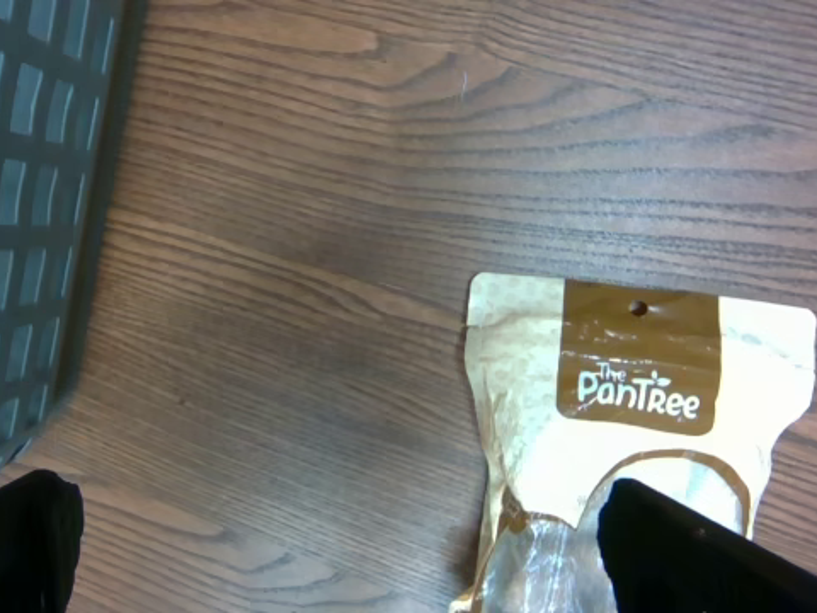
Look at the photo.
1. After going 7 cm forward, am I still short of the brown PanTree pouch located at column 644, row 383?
yep
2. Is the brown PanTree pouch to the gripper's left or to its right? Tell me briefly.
Right, judging by the image.
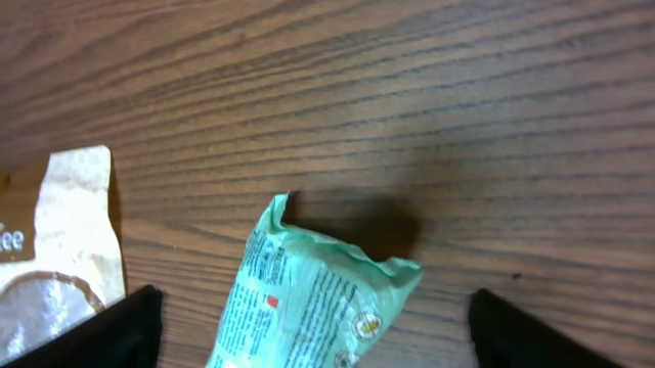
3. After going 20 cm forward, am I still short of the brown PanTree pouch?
nope
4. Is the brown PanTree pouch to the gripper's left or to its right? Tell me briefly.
Left, judging by the image.
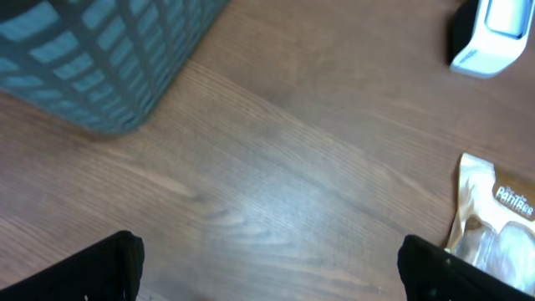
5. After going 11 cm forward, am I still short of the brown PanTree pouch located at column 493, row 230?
yep
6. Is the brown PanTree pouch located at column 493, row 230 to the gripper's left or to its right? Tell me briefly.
Right, judging by the image.
